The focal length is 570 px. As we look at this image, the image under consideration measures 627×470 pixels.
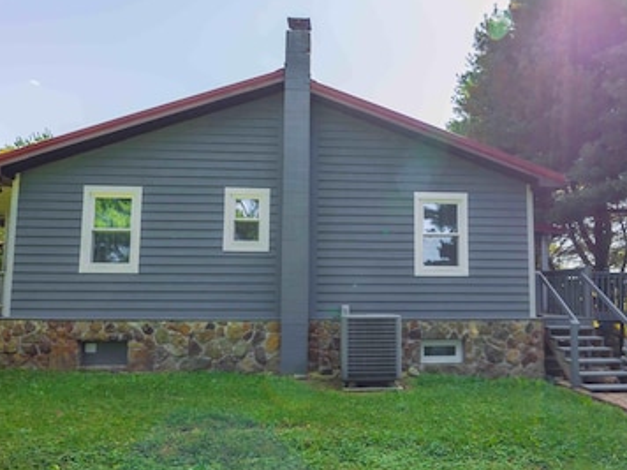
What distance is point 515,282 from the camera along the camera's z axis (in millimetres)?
9090

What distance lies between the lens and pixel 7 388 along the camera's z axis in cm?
745

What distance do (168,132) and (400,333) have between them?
478 cm

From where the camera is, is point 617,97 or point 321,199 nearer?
point 321,199

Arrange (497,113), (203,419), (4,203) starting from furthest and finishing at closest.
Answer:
(497,113), (4,203), (203,419)

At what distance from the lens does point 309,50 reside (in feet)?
29.8

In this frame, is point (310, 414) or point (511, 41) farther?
point (511, 41)

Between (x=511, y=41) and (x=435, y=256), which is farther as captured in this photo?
(x=511, y=41)

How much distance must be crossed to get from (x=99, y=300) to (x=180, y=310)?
3.97 ft

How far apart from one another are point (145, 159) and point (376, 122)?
3.71 meters

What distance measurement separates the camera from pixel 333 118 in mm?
9339

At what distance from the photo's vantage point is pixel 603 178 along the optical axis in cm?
1310

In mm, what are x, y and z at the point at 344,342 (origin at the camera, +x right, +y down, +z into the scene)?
(436, 1462, 7810)

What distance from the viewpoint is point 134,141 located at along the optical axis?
363 inches

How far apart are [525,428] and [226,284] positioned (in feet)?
16.7

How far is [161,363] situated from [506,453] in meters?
5.72

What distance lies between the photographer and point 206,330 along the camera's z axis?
29.3ft

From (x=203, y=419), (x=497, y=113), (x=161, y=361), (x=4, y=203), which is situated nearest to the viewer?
(x=203, y=419)

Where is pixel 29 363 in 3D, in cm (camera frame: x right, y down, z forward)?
(-417, 190, 893)

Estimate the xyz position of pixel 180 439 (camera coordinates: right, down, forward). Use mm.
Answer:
(-1129, 1758, 5092)

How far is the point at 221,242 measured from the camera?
9.08 meters

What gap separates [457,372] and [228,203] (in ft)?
14.7

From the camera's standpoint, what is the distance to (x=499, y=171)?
9.31 metres
